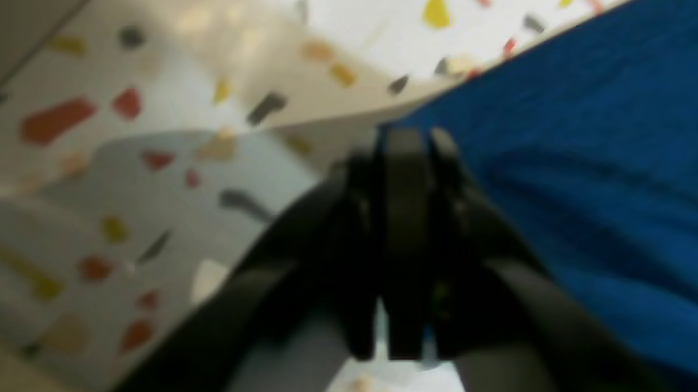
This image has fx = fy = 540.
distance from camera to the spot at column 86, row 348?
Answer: Somewhere near 17.1 centimeters.
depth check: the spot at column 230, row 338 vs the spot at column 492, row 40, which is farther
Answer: It would be the spot at column 492, row 40.
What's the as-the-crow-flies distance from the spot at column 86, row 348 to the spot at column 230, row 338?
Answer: About 12.6 centimeters, straight-line.
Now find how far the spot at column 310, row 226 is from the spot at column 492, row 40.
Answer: About 14.9 centimeters.
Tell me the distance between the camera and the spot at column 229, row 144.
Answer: Somewhere near 19.1 centimeters.
